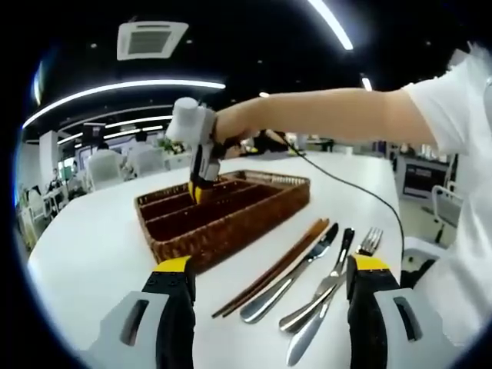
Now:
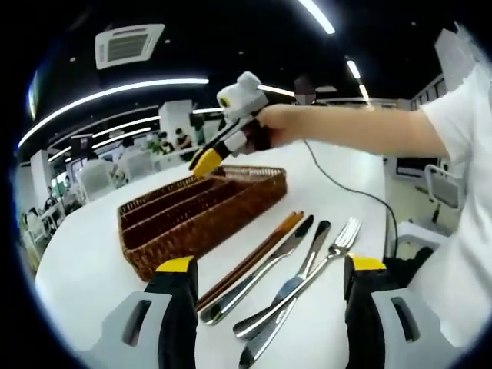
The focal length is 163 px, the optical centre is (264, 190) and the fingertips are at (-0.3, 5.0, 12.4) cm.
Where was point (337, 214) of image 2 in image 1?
[360, 223]
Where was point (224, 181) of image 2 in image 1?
[250, 185]
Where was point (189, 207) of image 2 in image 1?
[217, 206]
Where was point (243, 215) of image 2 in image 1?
[272, 218]
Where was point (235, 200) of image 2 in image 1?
[269, 202]
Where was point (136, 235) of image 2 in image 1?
[159, 228]
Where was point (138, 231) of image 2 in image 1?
[163, 223]
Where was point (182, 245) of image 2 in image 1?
[216, 241]
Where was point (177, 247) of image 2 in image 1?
[211, 242]
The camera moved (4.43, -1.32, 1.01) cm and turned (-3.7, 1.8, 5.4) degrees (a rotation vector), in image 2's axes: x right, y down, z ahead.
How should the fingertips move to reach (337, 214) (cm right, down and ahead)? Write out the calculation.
In image 1: (360, 223)
Lens distortion: too large to triangulate
Depth by eye ~ 25.0 cm
Right of the camera ~ 12.3 cm
Down from the camera ~ 4.1 cm
From the fingertips = (right, down, depth) - fingertips = (12.3, 4.1, 25.0) - (-0.3, 5.0, 12.4) = (12.6, -0.9, 12.6) cm
If I closed now, would that point be between the fingertips? no
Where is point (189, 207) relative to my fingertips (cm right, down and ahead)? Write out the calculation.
In image 1: (217, 206)
Lens distortion: too large to triangulate
Depth by eye ~ 27.0 cm
Right of the camera ~ -13.4 cm
Down from the camera ~ 3.2 cm
From the fingertips = (right, down, depth) - fingertips = (-13.4, 3.2, 27.0) - (-0.3, 5.0, 12.4) = (-13.1, -1.8, 14.6) cm
If I closed now, would that point be between the fingertips? no
